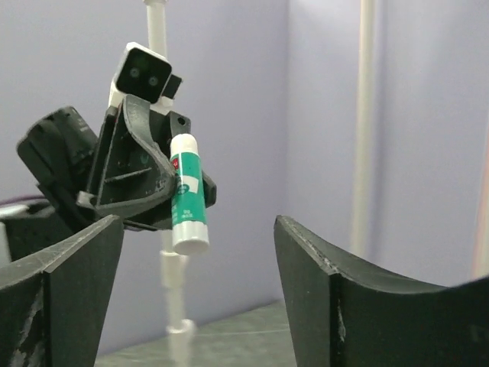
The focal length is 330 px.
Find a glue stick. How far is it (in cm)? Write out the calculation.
Location: (190, 241)
Edges: (175, 194), (203, 194)
Apparent span = 203 - 175 = 28 px
Actual span ≈ 1.6 cm
Distance = focal length * actual span / apparent span = 330 * 1.6 / 28 = 18.9 cm
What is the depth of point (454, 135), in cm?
55.9
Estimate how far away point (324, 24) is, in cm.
79.1
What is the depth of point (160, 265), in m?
0.835
